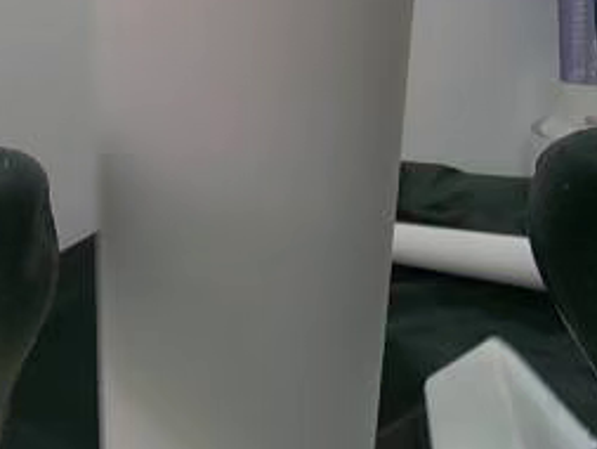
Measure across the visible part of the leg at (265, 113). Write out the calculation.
Physical size ≈ 3.3 cm
Opposite edges: (97, 109), (402, 117)
Size in the image = √((402 − 97)² + (117 − 109)²) = 305 px
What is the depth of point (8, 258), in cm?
8.5
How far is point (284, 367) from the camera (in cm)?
9.9
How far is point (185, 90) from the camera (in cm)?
9.3
